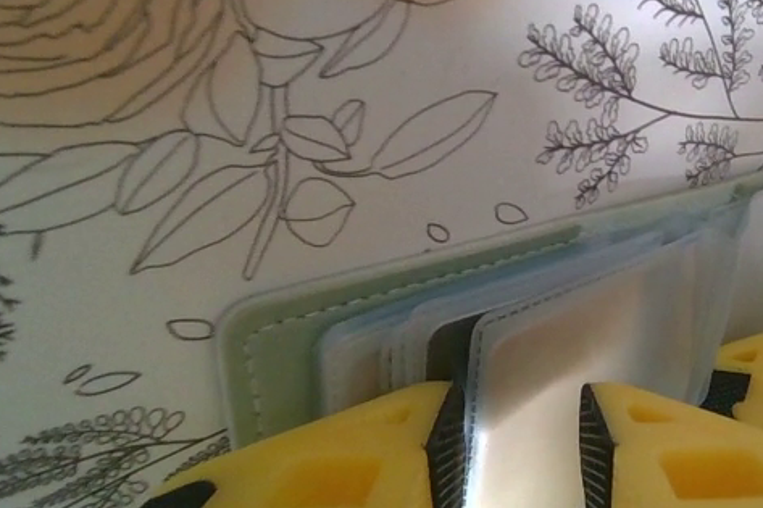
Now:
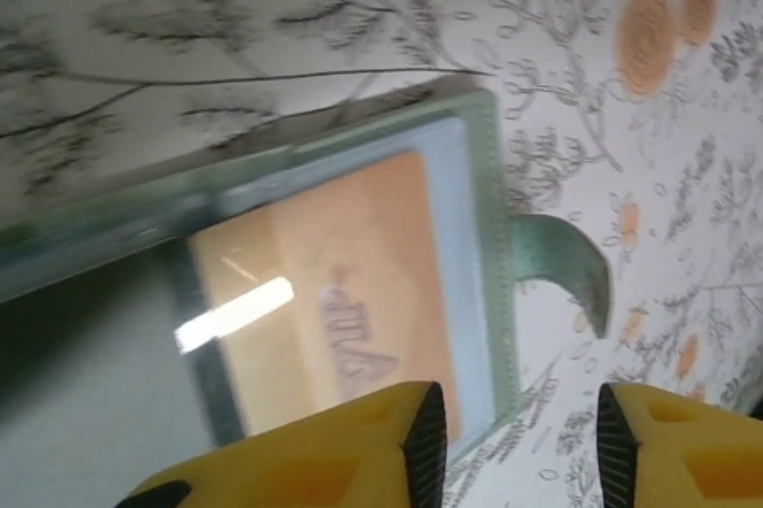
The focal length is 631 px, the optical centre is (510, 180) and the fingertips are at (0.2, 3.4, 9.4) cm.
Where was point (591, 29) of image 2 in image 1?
out of view
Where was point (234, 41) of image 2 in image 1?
[731, 82]
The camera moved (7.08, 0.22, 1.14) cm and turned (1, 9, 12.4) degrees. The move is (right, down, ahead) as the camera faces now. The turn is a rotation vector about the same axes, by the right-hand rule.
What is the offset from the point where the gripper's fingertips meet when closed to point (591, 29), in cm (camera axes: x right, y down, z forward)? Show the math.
Same point in image 1: out of view, so can't triangulate
Depth by eye: about 20.0 cm
Right of the camera = (x - centre x) * depth / focal length = (591 - 510) * 20.0 / 631 = 2.6 cm
Down from the camera = (y - centre y) * depth / focal length = (29 - 180) * 20.0 / 631 = -4.8 cm
Offset = (right, down, depth) - fingertips = (2.6, -4.8, 20.0) - (0.2, 3.4, 9.4) = (2.4, -8.2, 10.6) cm
Between the fingers? no
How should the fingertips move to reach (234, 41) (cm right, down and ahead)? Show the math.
Same point in image 1: (731, 82)
Lens distortion: small
Without the rotation = (731, 82) rotated by (-1, -9, -12.4) degrees = (601, 64)
Disparity in x = 601 - 234 = 367 px
Pixels from centre = 601 - 510 = 91 px
Depth = (focal length * move right - pixels from centre * move ahead) / disparity = (631 * 7.08 - 91 * 1.14) / 367 = (4467.48 - 103.74) / 367 = 4363.74 / 367 = 11.9 cm
Right of the camera = (x - centre x) * depth / focal length = (234 - 510) * 11.9 / 631 = -5.2 cm
Down from the camera = (y - centre y) * depth / focal length = (41 - 180) * 11.9 / 631 = -2.6 cm
Offset = (right, down, depth) - fingertips = (-5.2, -2.6, 11.9) - (0.2, 3.4, 9.4) = (-5.4, -6.0, 2.5) cm
Between the fingers? no
